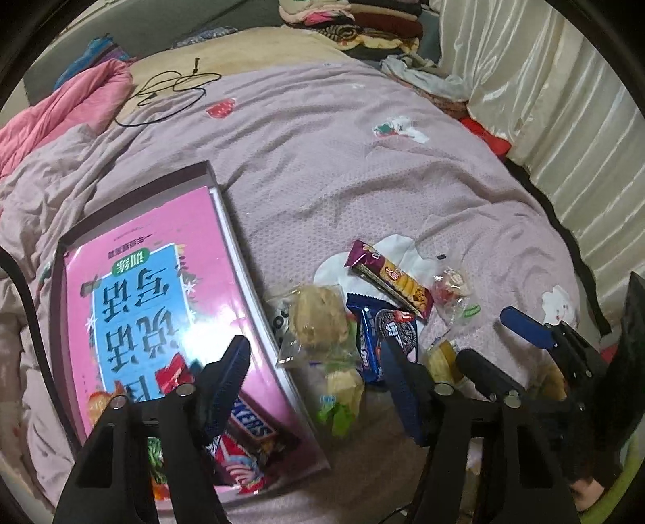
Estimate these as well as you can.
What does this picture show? Two black grippers reach over a bed with a pinkish-grey cover, where wrapped snacks lie in and around a shallow box with a pink and blue printed panel.
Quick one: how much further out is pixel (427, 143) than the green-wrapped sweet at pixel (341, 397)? 14.2 cm
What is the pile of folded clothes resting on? The folded clothes are stacked on the far end of the bed.
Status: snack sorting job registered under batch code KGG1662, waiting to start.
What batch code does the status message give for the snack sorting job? The batch code is KGG1662.
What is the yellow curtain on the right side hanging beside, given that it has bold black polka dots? The curtain is pale and has no black polka dots; it hangs beside the bed.
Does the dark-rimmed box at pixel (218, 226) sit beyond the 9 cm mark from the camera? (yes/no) yes
